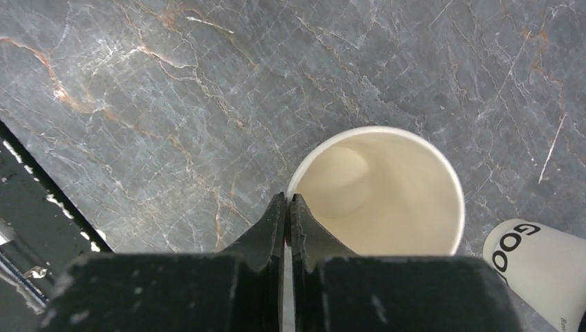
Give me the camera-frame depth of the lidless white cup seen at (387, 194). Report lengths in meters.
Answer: 0.203
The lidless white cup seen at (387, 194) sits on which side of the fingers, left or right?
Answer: right
